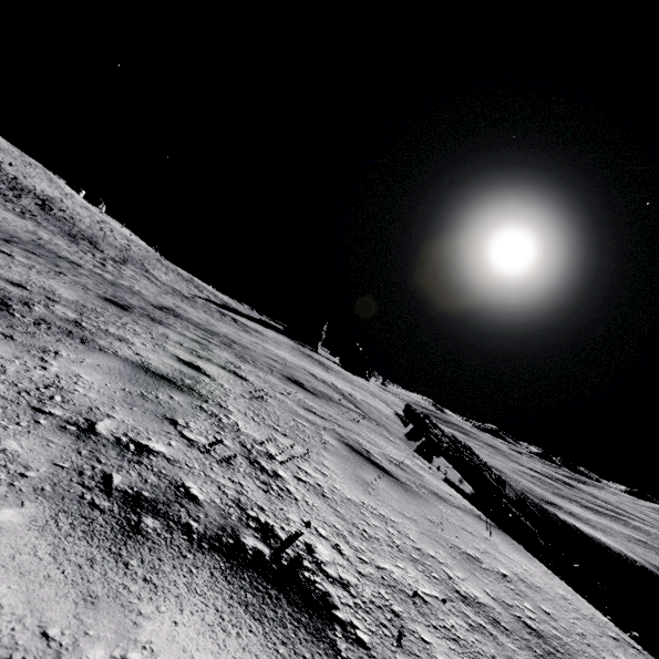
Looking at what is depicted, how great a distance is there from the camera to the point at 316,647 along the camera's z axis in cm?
107

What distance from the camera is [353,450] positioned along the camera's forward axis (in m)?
4.33

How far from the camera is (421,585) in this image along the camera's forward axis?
191 cm

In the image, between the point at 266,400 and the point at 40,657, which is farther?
the point at 266,400

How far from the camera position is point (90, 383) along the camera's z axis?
2.16 m

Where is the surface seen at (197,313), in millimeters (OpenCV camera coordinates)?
(-7299, -848, 19537)

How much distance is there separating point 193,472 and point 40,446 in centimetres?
60

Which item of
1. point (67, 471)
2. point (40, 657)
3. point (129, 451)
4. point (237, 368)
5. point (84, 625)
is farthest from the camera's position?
point (237, 368)

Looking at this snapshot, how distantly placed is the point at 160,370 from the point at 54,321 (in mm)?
1078

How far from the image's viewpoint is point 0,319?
259cm

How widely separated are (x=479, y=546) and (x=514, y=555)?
2.04ft

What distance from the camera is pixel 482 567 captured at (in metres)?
2.75

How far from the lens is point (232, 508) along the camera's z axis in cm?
155

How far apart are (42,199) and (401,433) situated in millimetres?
43423

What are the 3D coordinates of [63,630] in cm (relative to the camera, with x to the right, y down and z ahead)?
(-55, 63, 74)

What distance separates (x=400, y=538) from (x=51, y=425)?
2151 millimetres

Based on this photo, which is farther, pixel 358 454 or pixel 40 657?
pixel 358 454

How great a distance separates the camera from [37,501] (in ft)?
3.45

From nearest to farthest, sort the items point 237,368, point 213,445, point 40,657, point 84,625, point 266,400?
point 40,657 → point 84,625 → point 213,445 → point 266,400 → point 237,368

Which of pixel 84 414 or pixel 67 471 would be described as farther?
pixel 84 414

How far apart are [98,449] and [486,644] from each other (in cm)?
198

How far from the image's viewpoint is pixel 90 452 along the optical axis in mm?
1433

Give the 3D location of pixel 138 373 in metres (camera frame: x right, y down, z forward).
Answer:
(-1.54, 0.36, 2.85)
